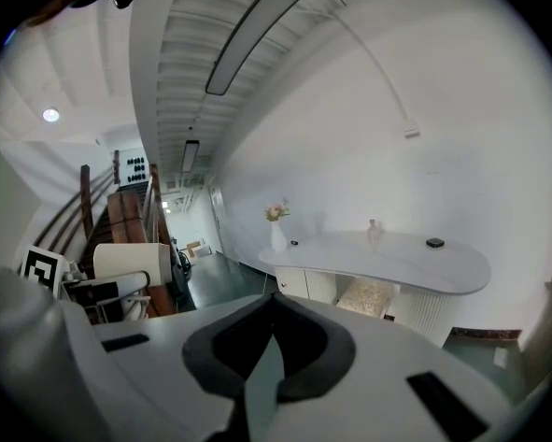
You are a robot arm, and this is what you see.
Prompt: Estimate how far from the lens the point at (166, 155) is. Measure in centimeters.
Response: about 222.2 cm

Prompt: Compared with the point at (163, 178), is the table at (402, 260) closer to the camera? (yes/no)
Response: yes

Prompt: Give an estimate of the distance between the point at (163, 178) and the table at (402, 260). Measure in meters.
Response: about 4.313 m

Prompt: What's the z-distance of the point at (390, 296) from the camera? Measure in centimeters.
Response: about 71.9 cm

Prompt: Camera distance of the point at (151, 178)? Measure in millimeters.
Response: about 1764 mm

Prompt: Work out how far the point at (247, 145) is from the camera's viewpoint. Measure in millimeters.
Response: about 1749 mm

